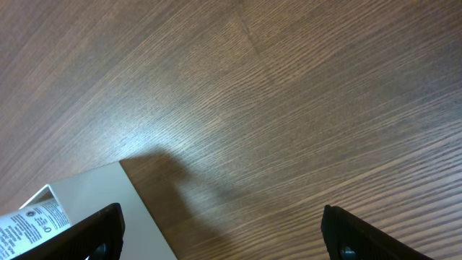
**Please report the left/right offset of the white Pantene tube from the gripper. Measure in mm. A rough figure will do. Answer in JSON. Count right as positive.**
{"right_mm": -205}

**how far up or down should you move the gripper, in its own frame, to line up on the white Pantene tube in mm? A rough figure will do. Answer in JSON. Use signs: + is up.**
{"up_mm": -118}

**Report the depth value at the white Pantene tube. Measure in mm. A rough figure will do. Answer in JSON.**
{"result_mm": 240}

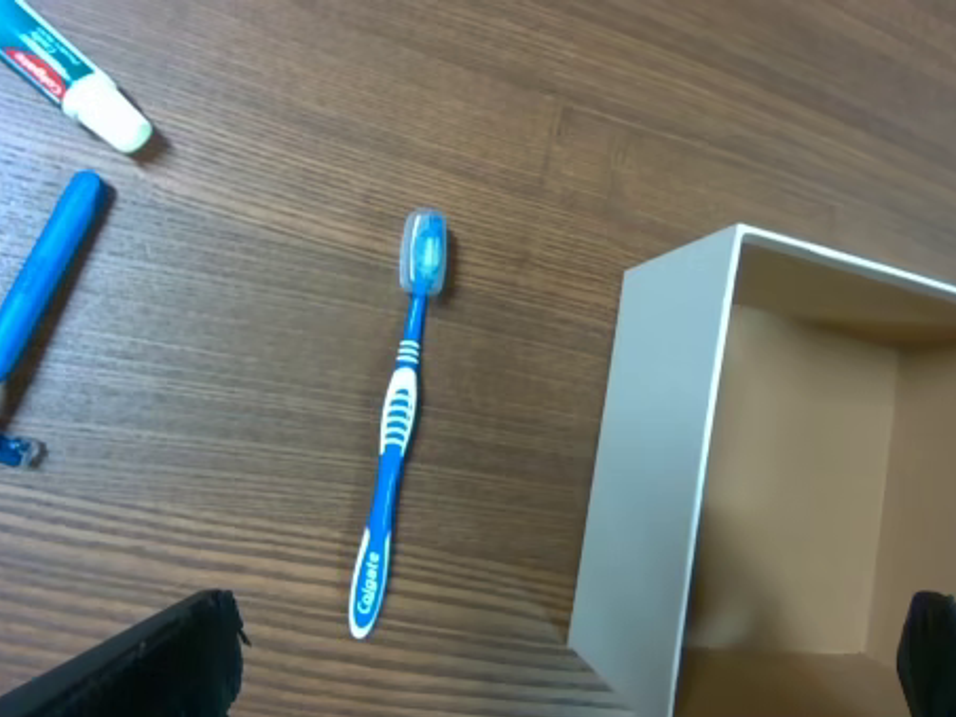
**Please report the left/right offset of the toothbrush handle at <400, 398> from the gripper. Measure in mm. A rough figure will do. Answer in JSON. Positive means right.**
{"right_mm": -73}

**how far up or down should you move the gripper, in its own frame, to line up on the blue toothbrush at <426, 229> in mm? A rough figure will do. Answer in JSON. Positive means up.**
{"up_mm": 3}

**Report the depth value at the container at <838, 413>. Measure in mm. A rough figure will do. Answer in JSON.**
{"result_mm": 385}

